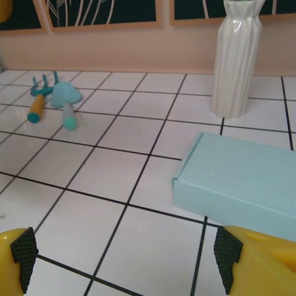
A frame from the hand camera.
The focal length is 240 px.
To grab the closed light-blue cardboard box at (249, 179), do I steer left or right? right
